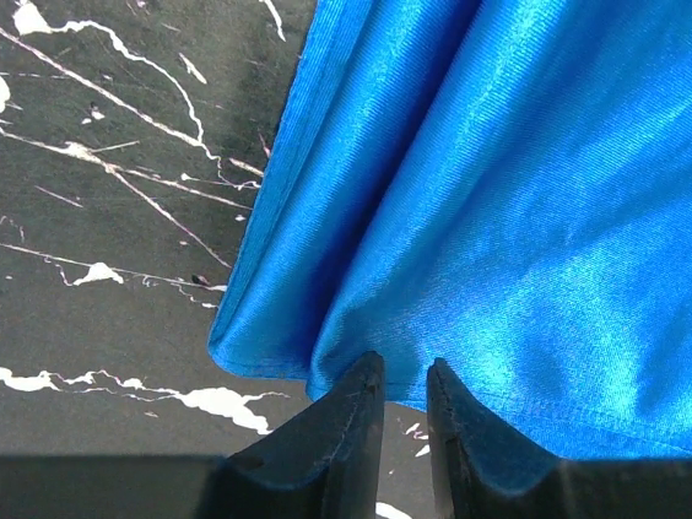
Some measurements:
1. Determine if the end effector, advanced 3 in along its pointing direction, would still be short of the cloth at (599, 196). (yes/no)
no
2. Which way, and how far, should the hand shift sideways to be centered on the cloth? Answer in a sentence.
The lateral shift required before the jaws line up with the cloth is 2.2 in to the right.
